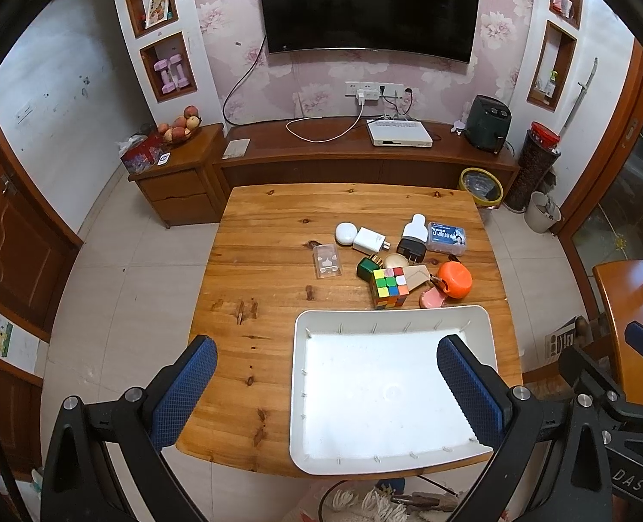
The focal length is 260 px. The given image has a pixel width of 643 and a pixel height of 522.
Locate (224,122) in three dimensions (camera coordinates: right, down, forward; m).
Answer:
(-0.584, -0.830, 1.356)

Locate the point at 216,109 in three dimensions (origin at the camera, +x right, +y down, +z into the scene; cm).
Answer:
(-60.0, -86.2, 123.9)

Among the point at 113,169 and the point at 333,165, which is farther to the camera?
the point at 113,169

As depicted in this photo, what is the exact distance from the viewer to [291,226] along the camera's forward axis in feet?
1.916

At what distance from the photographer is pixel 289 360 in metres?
0.426

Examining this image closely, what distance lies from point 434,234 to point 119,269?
174.8 centimetres

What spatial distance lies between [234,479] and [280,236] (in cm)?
98.4

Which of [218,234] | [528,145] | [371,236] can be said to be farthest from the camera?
[528,145]

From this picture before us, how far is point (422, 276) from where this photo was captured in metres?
0.470

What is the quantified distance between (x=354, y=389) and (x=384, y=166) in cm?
114.4

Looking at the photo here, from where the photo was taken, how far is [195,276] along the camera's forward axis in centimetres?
127.5

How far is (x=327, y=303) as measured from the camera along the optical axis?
18.92 inches

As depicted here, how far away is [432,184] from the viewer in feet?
4.404

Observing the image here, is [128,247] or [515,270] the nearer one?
[515,270]

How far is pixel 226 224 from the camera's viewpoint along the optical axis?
23.50 inches

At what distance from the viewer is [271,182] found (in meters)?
1.377

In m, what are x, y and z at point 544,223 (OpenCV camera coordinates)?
(1.422, -0.242, 1.231)

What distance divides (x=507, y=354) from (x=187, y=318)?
49.70 inches

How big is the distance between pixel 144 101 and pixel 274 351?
9.765 ft

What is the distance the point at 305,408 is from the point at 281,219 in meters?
0.403

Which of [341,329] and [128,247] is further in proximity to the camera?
[128,247]

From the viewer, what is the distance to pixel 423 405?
1.204ft

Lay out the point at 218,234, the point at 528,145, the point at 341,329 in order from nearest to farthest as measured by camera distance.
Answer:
the point at 341,329, the point at 218,234, the point at 528,145
